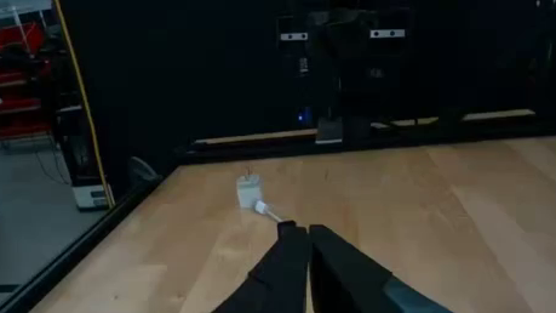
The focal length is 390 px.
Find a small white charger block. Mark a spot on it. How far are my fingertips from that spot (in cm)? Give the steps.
Where the fingertips would meet: at (303, 242), depth ≈ 11.0 cm
Small white charger block: at (248, 182), depth ≈ 57.5 cm
Forward = object depth - fingertip depth = 57.5 - 11.0 = 46.5 cm
Right of the fingertips ≈ -3.6 cm
Down from the fingertips ≈ -0.6 cm
Distance = √(forward² + right² + down²) = √(46.5² + (-3.6)² + (-0.6)²) = 46.6 cm
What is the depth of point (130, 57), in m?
1.435
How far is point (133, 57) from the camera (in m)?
1.433
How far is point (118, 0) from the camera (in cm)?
137.8
